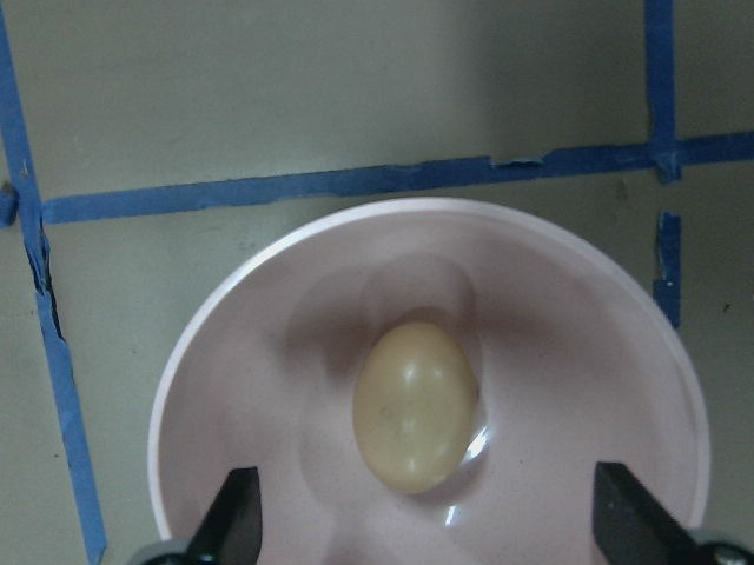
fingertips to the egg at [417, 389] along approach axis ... 0.8 in
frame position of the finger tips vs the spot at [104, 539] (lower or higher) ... higher
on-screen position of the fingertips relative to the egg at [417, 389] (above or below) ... below
